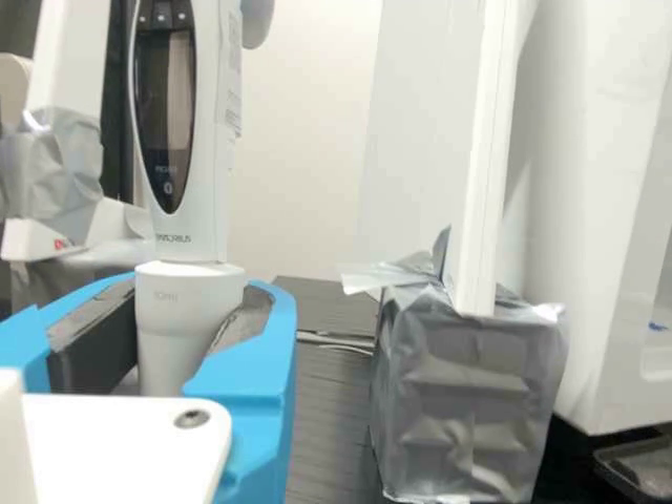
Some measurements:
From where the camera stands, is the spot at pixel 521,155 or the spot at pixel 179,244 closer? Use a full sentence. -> Of the spot at pixel 521,155 and the spot at pixel 179,244, nearest the camera position is the spot at pixel 179,244.
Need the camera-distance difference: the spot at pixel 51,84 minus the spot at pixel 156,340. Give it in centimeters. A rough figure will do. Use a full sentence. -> Along the optical axis, the spot at pixel 51,84 is offset behind the spot at pixel 156,340 by 17 centimetres.
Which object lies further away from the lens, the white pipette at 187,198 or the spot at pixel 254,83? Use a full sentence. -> Of the white pipette at 187,198 and the spot at pixel 254,83, the one farther from the camera is the spot at pixel 254,83.
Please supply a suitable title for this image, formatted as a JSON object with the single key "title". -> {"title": "White Electronic Pipette in a Blue Holder Beside Taped Equipment"}
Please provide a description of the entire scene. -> A white handheld device with a dark oval display panel stands upright in a bright blue holder on the left side of the view. To the right, a block wrapped in wrinkled silver tape sits at the base of a tall white panel, beside a large white housing. A dark surface lies between them, with a plain pale wall in the background.
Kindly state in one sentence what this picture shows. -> The picture shows a white electronic pipette held upright in a blue holder, next to white equipment and a block covered in silver tape.
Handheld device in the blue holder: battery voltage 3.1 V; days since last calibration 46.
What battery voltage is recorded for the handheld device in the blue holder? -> 3.1 V
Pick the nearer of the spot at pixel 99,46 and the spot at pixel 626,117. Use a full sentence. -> Looking at the spot at pixel 99,46 and the spot at pixel 626,117, what sits nearer the lens is the spot at pixel 626,117.
